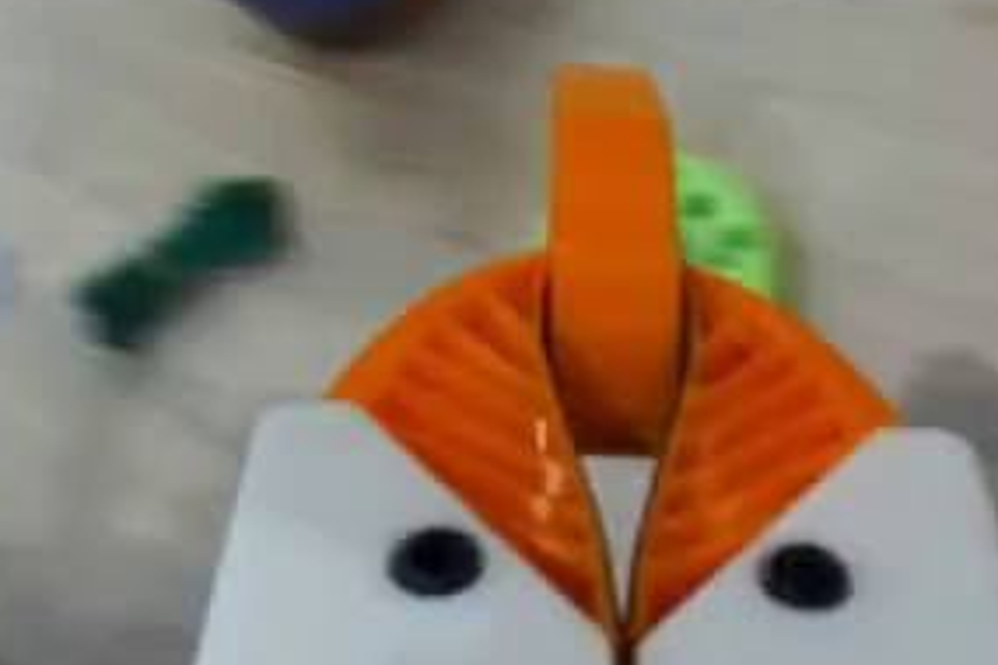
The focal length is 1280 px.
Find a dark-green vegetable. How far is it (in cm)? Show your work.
Location: (183, 260)
Edge pixels: (88, 323), (282, 192)
Size in the image = √((282 - 88)² + (323 - 192)²) = 234 px
Real size ≈ 9.8 cm
Distance = focal length · real size / size in the image = 1280 · 9.8 / 234 = 53.6 cm
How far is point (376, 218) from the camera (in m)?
0.511
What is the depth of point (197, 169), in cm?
56.8
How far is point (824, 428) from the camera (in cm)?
16.3
